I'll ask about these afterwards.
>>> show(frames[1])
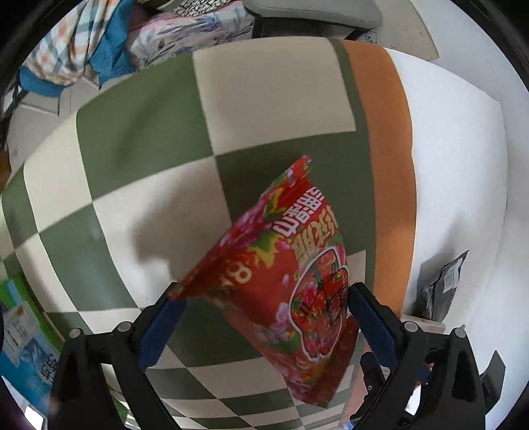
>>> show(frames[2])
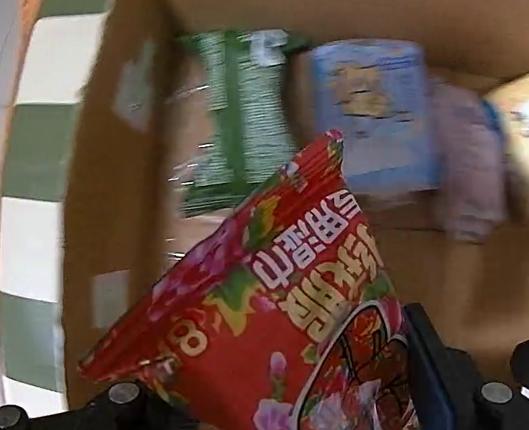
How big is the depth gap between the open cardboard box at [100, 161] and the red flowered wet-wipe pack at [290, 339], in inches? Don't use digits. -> five inches
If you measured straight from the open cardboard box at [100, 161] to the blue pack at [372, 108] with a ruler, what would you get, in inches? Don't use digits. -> six inches
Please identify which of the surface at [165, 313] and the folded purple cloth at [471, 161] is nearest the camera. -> the surface at [165, 313]
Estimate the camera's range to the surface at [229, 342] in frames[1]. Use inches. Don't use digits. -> five inches
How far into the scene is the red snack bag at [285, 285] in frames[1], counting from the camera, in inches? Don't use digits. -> three inches
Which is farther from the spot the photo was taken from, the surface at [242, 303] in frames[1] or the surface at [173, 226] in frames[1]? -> the surface at [173, 226] in frames[1]
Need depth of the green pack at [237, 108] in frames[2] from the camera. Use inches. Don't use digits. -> nine inches
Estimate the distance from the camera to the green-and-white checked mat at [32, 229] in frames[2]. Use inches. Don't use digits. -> eleven inches
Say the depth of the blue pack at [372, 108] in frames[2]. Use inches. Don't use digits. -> nine inches
